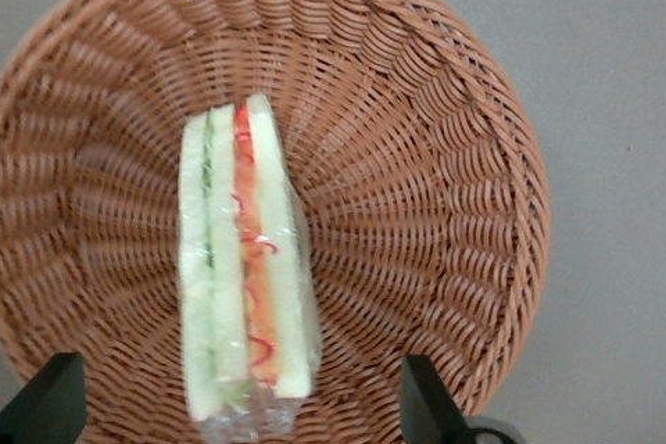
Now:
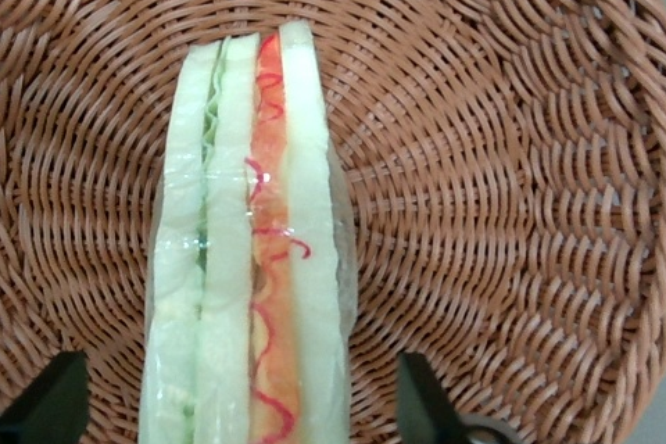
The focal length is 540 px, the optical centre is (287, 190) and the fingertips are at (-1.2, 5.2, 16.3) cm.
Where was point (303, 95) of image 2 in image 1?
[265, 147]
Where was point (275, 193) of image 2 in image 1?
[251, 215]
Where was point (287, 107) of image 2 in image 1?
[255, 156]
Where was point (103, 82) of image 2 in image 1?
[129, 146]
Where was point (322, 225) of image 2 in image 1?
[283, 232]
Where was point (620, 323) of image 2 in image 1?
[505, 274]
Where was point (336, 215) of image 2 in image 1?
[291, 225]
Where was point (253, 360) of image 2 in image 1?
[246, 318]
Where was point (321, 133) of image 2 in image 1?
[279, 172]
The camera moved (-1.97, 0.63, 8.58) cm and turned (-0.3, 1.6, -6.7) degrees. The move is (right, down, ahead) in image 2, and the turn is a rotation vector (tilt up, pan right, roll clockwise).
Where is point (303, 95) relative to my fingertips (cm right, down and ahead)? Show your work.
In image 1: (265, 147)
Lens distortion: small
With the camera's turn undone = (265, 147) rotated by (0.3, -1.6, 6.7) degrees = (255, 141)
Shift in x = 255 - 303 = -48 px
Pixels from centre = 255 - 287 = -32 px
Depth = (focal length · move right - pixels from centre · move ahead) / shift = (540 · (-1.97) - (-32) · 8.58) / (-48) = (-1063.8 - (-274.56)) / (-48) = -789.24 / (-48) = 16.4 cm
Right of the camera = (x - centre x) · depth / focal length = (303 - 287) · 16.4 / 540 = 0.5 cm
Down from the camera = (y - centre y) · depth / focal length = (95 - 190) · 16.4 / 540 = -2.9 cm
From the fingertips = (right, down, depth) - fingertips = (0.5, -2.9, 16.4) - (-1.2, 5.2, 16.3) = (1.7, -8.1, 0.1) cm
Would the fingertips close on that exact spot? no
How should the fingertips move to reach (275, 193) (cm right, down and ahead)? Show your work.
In image 1: (251, 215)
Lens distortion: small
With the camera's turn undone = (251, 215) rotated by (0.3, -1.6, 6.7) degrees = (233, 207)
Shift in x = 233 - 275 = -42 px
Pixels from centre = 233 - 287 = -54 px
Depth = (focal length · move right - pixels from centre · move ahead) / shift = (540 · (-1.97) - (-54) · 8.58) / (-42) = (-1063.8 - (-463.32)) / (-42) = -600.48 / (-42) = 14.3 cm
Right of the camera = (x - centre x) · depth / focal length = (275 - 287) · 14.3 / 540 = -0.3 cm
Down from the camera = (y - centre y) · depth / focal length = (193 - 190) · 14.3 / 540 = 0.1 cm
From the fingertips = (right, down, depth) - fingertips = (-0.3, 0.1, 14.3) - (-1.2, 5.2, 16.3) = (0.9, -5.1, -2.0) cm
Would the fingertips close on that exact spot? no
